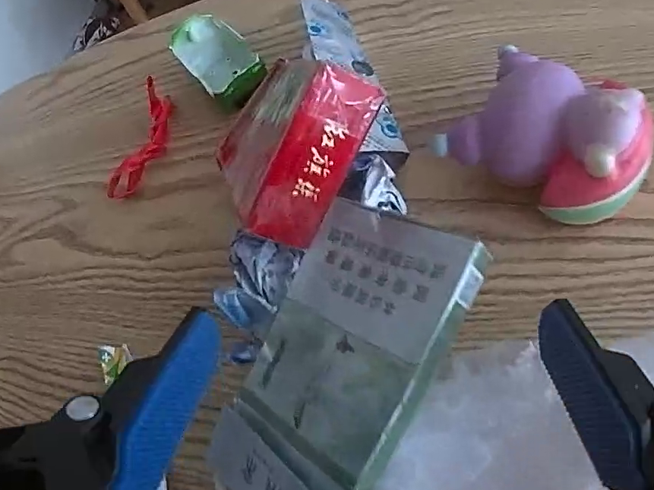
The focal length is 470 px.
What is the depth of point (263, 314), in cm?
14.7
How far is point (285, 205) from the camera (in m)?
0.140
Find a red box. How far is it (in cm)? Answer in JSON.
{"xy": [288, 152], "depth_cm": 13.5}
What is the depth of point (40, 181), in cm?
28.2
